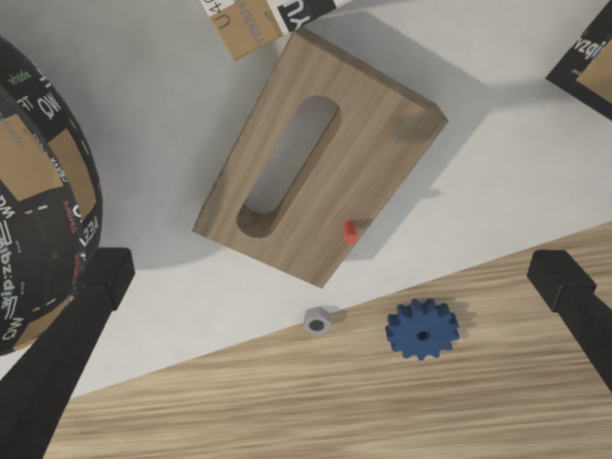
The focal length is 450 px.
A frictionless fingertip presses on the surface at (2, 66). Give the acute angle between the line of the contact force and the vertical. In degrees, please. 87
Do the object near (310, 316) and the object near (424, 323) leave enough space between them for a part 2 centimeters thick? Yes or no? yes
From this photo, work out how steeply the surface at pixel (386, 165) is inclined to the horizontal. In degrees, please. 0
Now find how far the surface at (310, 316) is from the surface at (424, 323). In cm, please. 6
